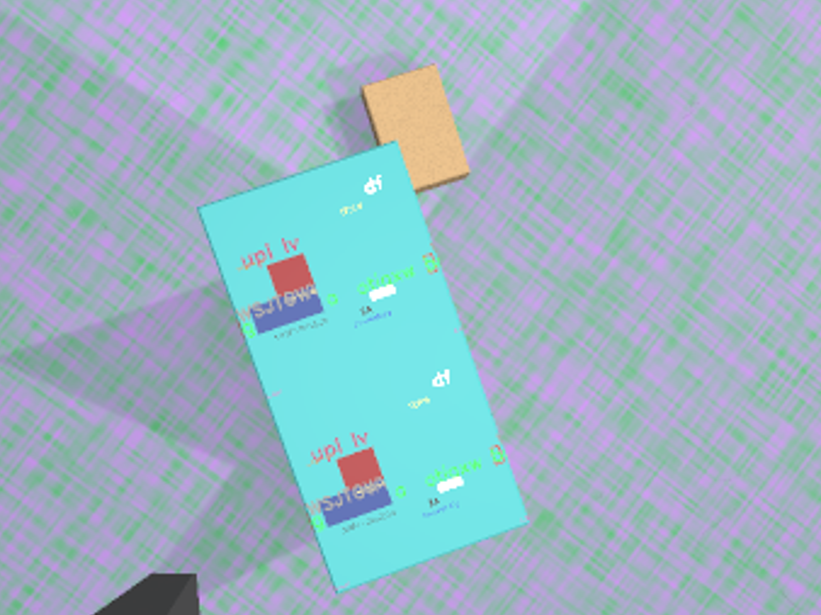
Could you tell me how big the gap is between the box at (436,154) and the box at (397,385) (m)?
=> Approximately 0.015 m
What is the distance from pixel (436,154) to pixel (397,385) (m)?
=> Approximately 0.205 m
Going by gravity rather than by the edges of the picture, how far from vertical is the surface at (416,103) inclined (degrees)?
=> Approximately 90 deg
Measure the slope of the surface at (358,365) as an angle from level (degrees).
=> Approximately 0 deg
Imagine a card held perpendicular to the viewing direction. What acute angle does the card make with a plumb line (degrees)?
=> Approximately 85 deg
